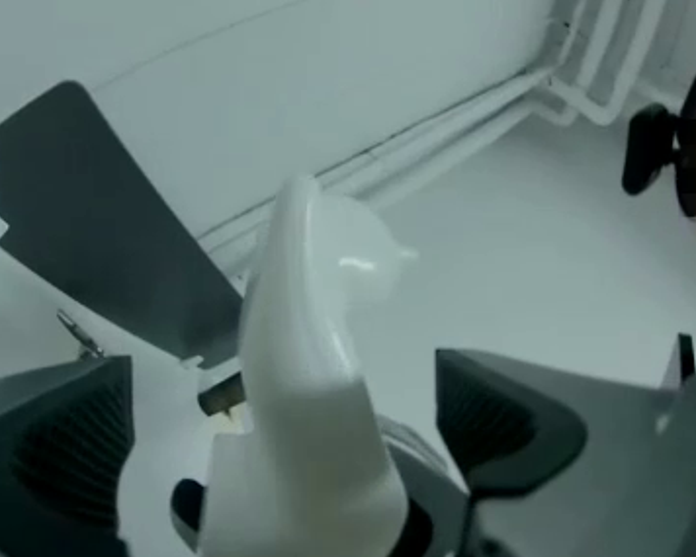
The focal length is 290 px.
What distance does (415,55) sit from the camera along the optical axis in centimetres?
69.9

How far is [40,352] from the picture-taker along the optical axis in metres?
0.267

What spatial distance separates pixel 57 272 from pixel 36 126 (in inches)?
9.38

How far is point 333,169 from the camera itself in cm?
86.0

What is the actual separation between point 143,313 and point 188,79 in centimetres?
47.0

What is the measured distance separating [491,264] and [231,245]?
93.0 centimetres

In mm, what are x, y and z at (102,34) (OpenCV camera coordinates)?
(-378, -376, 257)

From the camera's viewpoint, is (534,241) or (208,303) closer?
(208,303)

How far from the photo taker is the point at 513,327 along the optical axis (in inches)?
40.70

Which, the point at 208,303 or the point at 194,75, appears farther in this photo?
the point at 208,303

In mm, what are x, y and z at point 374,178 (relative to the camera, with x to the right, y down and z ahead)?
(90, -307, 894)

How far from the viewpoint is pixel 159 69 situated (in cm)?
36.6

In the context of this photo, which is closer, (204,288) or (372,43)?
(204,288)

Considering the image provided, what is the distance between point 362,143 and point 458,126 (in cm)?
40.2

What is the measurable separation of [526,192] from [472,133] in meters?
0.364

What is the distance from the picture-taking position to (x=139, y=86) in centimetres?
36.8

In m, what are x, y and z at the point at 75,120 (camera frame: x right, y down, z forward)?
(-0.280, -0.154, 0.193)

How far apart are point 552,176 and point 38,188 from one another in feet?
5.854

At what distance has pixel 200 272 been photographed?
0.485 metres

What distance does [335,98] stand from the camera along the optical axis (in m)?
0.664

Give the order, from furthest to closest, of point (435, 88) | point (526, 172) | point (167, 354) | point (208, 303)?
point (526, 172)
point (435, 88)
point (167, 354)
point (208, 303)

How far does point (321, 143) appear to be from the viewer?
2.495 ft

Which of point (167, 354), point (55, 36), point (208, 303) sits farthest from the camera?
point (167, 354)
